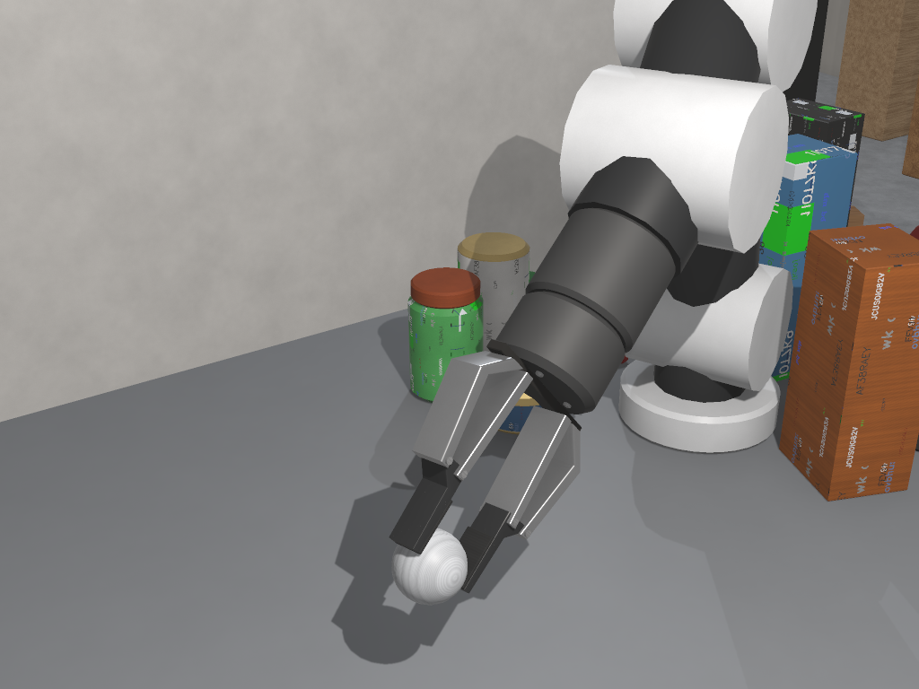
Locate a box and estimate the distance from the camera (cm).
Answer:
[855, 362], 81.1 cm

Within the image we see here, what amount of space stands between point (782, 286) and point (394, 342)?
0.390 metres

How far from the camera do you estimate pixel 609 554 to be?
80.4 cm

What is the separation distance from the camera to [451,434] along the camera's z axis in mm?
609

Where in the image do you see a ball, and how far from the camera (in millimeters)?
[431, 570], 611 millimeters

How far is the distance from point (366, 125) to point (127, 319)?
38.8cm

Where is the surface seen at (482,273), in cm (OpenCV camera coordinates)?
(2.0, -6.4, 100.3)

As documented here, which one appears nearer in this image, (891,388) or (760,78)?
(760,78)

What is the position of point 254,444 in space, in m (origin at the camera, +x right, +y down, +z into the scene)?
(-0.172, 0.084, 0.944)

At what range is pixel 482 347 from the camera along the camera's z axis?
1.000m

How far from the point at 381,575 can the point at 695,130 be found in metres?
0.367

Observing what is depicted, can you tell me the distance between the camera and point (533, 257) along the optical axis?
1.695 meters

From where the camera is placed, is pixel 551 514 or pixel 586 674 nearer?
pixel 586 674

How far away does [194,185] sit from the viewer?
52.79 inches

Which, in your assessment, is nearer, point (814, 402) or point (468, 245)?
point (814, 402)

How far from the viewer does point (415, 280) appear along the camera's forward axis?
0.979 m

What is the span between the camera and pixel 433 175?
60.41 inches

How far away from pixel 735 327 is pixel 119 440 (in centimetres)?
51.7

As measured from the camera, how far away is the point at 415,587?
0.613 metres
